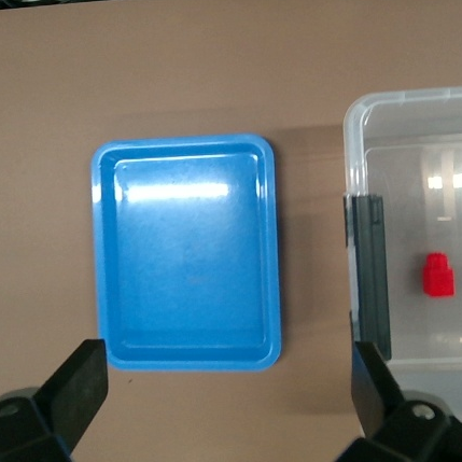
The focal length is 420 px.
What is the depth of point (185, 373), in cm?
62.5
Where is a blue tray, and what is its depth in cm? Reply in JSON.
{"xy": [185, 247], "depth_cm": 61.8}
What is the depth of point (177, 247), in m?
0.619
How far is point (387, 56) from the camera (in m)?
0.588
